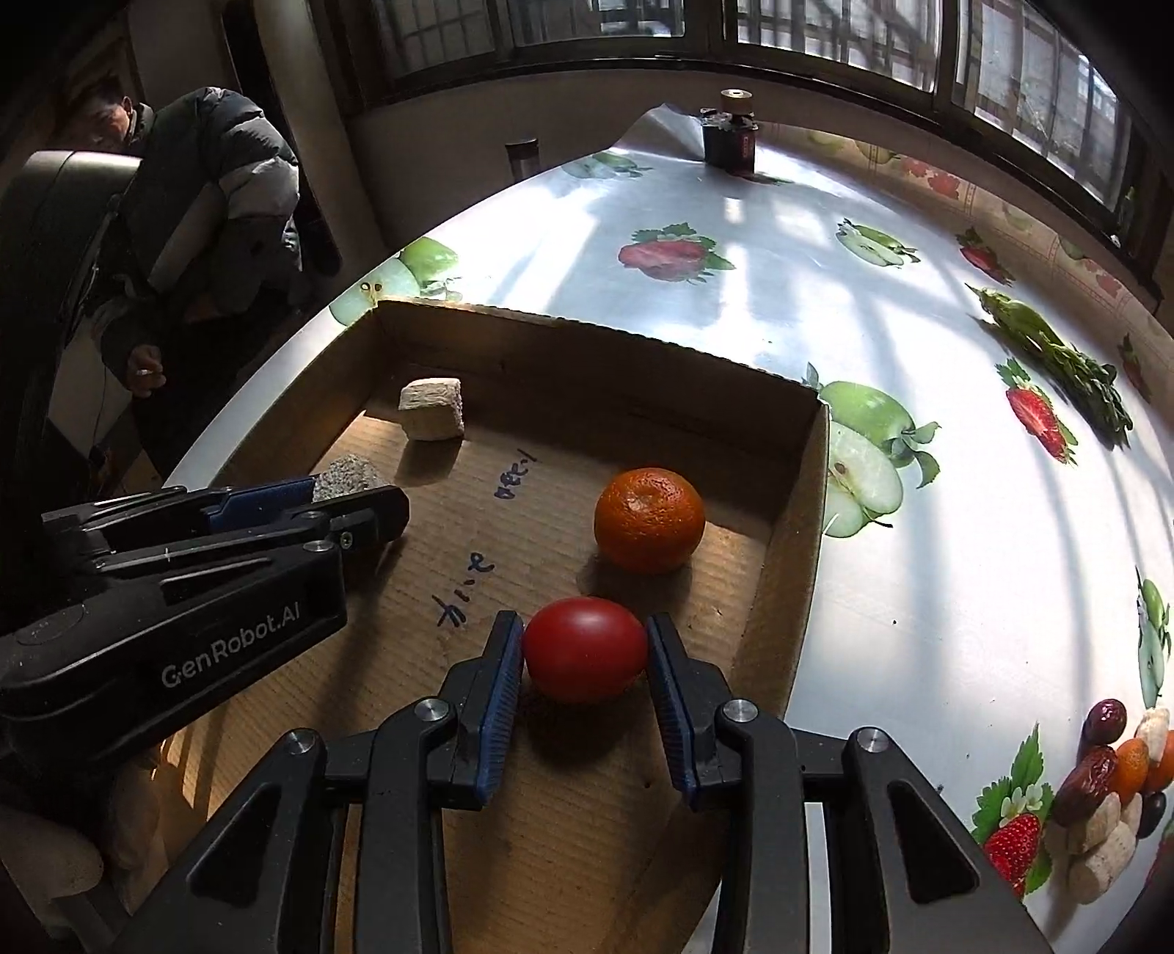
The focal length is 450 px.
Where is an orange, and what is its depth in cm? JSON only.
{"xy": [650, 514], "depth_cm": 12.5}
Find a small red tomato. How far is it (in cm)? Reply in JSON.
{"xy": [585, 647], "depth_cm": 10.3}
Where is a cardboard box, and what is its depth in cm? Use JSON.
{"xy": [585, 856], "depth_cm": 9.9}
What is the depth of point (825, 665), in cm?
12.2
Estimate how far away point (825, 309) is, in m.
0.215
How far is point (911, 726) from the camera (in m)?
0.105
